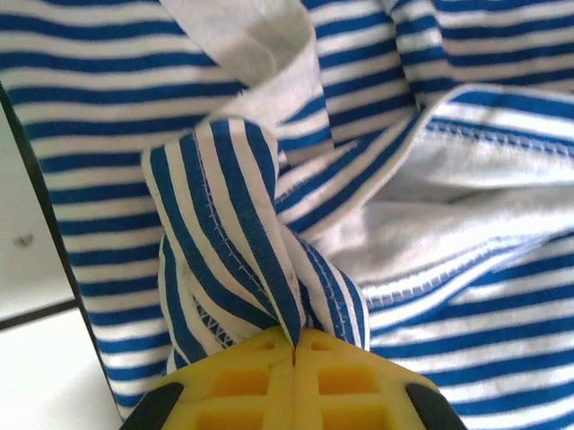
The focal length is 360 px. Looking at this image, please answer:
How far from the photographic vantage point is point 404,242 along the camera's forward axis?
104 mm

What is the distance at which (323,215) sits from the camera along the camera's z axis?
106 millimetres

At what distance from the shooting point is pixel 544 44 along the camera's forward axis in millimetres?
134

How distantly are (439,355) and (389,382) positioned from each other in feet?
0.21

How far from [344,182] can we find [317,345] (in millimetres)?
49

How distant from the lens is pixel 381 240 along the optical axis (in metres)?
0.11

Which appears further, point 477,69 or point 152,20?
point 477,69

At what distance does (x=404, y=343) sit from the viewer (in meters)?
0.12

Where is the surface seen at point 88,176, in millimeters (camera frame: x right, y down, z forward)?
(-60, -13, 108)

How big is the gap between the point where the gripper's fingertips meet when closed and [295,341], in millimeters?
15

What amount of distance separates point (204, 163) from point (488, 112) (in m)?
0.09

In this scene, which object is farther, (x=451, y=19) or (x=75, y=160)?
(x=451, y=19)

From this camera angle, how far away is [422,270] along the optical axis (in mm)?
105

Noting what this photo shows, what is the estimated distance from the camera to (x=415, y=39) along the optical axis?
11.6 centimetres

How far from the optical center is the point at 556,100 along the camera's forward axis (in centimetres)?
10.6

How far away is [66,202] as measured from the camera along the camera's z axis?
0.351ft

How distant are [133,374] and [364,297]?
7.9 cm

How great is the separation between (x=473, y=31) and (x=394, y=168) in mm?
71

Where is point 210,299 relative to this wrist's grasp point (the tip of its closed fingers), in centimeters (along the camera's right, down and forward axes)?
(-2.2, -1.2, 0.3)

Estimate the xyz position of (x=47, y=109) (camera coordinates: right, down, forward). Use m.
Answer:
(-0.071, -0.032, 0.105)

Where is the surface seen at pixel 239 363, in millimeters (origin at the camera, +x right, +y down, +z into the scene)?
(-9, 30, 71)

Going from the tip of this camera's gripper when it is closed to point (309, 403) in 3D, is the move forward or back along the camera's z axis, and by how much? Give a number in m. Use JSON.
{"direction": "back", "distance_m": 0.035}

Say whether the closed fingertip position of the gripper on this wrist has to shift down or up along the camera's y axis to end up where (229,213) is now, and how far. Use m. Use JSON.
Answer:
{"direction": "up", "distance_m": 0.035}

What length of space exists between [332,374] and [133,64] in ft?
0.34
